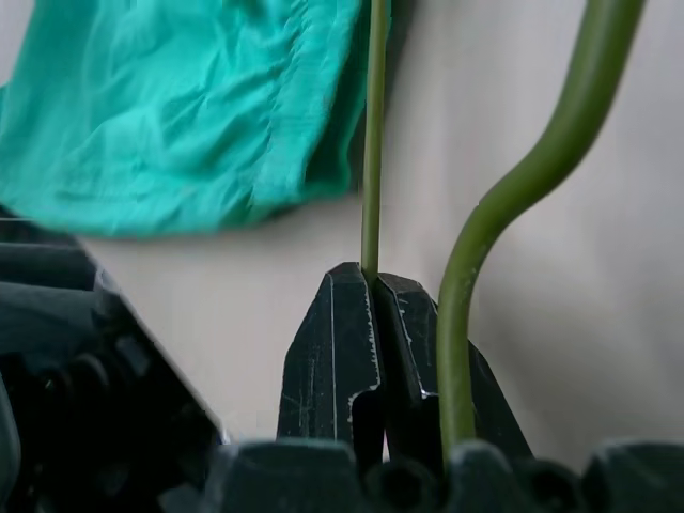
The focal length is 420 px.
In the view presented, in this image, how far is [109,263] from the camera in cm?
24.9

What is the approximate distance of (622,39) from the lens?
4.6cm

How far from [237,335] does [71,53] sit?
0.24 meters

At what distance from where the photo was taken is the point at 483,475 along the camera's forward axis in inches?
1.99

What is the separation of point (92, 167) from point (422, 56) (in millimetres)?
198

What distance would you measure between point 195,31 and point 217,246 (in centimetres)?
10.5

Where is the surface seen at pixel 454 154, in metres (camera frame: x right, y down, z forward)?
(0.035, -0.031, 0.129)

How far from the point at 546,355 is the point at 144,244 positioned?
20.1 centimetres

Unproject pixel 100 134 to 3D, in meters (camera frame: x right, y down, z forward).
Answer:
(-0.133, -0.068, 0.232)

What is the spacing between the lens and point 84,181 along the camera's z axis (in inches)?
9.64

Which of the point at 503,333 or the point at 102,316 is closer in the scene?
the point at 503,333

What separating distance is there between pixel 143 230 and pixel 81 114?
141 millimetres

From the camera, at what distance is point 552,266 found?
116mm

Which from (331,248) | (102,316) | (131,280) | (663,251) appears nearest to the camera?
(663,251)

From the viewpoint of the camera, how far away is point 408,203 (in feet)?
0.45

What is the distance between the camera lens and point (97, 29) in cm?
26.9

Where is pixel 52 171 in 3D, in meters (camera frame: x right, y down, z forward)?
(-0.196, -0.058, 0.283)

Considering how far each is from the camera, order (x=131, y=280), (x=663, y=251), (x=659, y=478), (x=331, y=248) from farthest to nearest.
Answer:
(x=131, y=280), (x=331, y=248), (x=663, y=251), (x=659, y=478)

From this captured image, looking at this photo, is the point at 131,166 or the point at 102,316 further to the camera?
the point at 102,316

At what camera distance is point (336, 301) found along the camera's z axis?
0.236ft

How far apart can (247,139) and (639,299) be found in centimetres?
12.9

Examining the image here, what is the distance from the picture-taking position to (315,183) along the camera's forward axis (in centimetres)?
13.9

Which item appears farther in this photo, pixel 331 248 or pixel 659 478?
pixel 331 248
